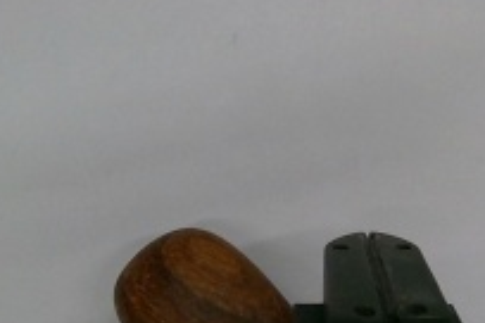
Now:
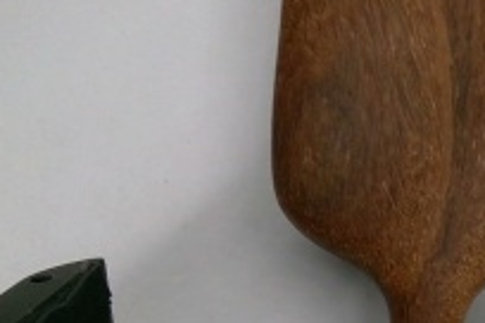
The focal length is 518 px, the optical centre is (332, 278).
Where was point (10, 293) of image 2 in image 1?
on the gripper
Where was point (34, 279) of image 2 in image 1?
on the gripper
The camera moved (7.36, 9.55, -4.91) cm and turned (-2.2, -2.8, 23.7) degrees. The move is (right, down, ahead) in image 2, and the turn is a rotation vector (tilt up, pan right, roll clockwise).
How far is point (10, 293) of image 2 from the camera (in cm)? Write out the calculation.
Match in image 1: it moves with the camera, so can't triangulate
Depth by eye ≈ 7.7 cm
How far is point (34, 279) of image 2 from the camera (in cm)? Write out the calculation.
Match in image 1: it moves with the camera, so can't triangulate
Depth by eye ≈ 8.2 cm
